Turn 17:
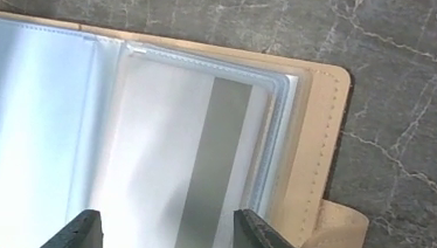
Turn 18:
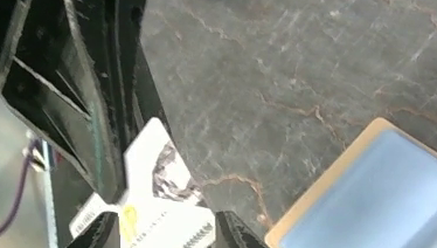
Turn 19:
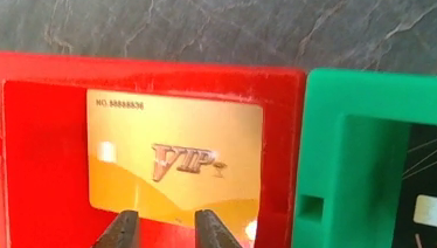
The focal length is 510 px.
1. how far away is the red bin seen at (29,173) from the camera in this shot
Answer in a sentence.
The red bin seen at (29,173) sits 194 millimeters from the camera.
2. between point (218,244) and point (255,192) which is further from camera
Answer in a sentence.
Of point (218,244) and point (255,192), the camera is farther from point (255,192).
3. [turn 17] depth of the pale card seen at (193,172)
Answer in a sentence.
The camera is separated from the pale card seen at (193,172) by 168 millimeters.
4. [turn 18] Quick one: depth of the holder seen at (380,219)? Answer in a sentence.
The range from the camera to the holder seen at (380,219) is 278 millimeters.
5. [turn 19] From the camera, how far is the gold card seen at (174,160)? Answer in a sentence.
The image puts the gold card seen at (174,160) at a depth of 199 millimeters.
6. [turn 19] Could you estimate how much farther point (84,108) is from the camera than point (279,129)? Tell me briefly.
The extra depth of point (84,108) over point (279,129) is 79 millimeters.
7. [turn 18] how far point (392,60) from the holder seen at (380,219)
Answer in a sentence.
Going straight from point (392,60) to the holder seen at (380,219) covers 110 millimeters.
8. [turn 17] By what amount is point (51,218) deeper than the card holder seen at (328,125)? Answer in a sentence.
Relative to the card holder seen at (328,125), point (51,218) is further back by 31 millimeters.
